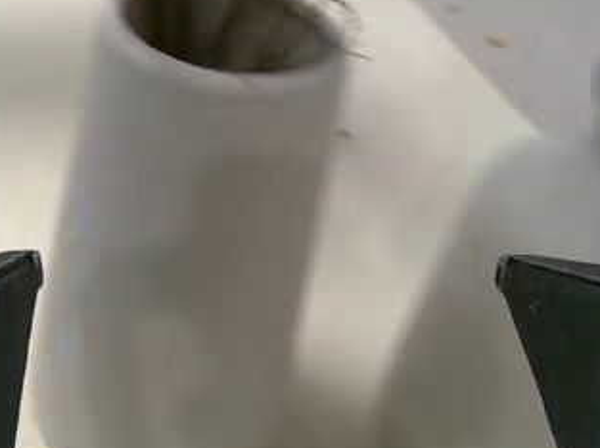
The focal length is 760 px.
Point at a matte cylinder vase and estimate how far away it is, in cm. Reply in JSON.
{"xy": [177, 267], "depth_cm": 17.6}
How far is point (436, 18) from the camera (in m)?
0.509
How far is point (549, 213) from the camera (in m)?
0.180
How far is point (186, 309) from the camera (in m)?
0.182
